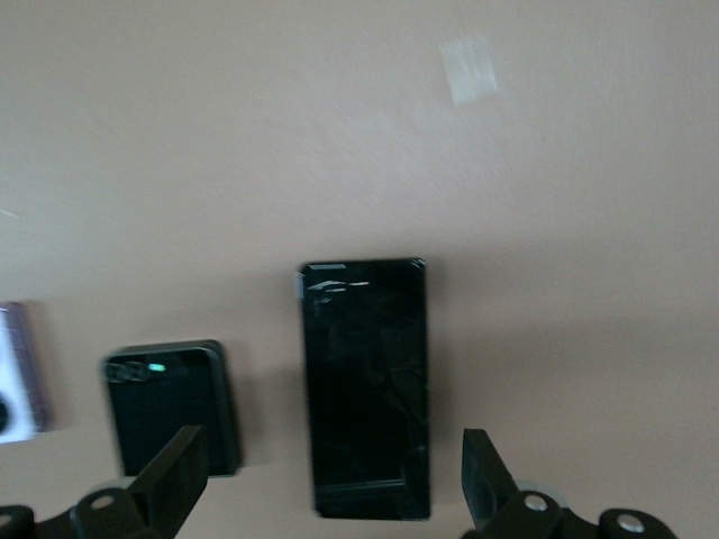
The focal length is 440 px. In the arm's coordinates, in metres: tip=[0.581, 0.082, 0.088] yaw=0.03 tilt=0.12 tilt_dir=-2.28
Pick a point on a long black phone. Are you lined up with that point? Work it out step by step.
Long black phone: at (365, 386)
Going straight down, the gripper lands at: (355, 364)
Error right in the image ≈ 0.005 m
Error up in the image ≈ -0.013 m
Image right, in the arm's axes = (cos(yaw), sin(yaw)) = (cos(0.03), sin(0.03)) = (1.000, 0.030)
Image up, in the arm's axes = (-sin(yaw), cos(yaw)) = (-0.030, 1.000)
Move = error right × image right + error up × image up = 0.005 × (1.000, 0.030) + (-0.013) × (-0.030, 1.000) = (0.005, -0.013) m
New position = tip + move = (0.581, 0.082) + (0.005, -0.013) = (0.586, 0.069) m
Distance to move = √(0.005² + (-0.013)²) = 0.014 m
Lined up (within 0.02 m)? 0.014 < 0.02, so yes
